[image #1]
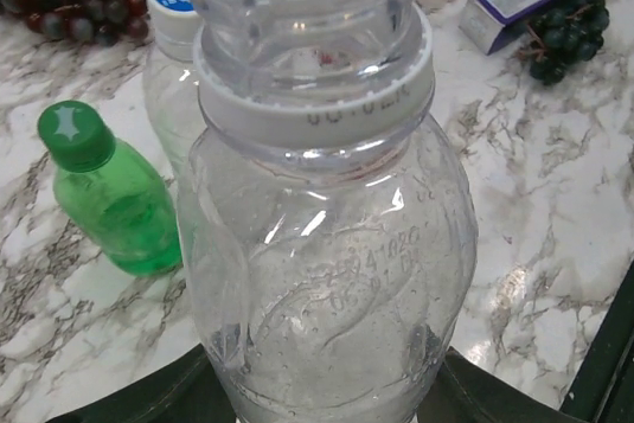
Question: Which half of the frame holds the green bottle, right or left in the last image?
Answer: Left.

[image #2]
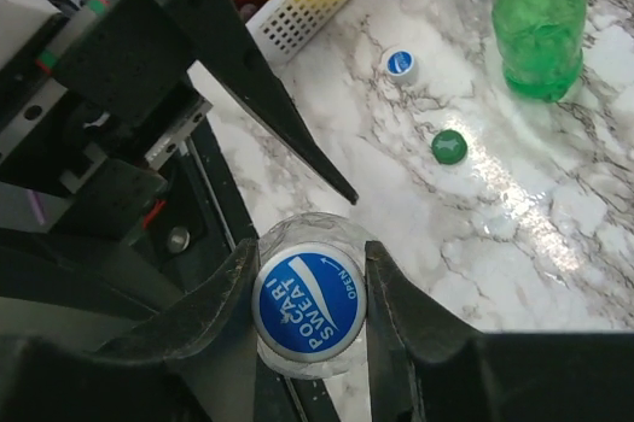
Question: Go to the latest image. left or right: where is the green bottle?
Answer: Right.

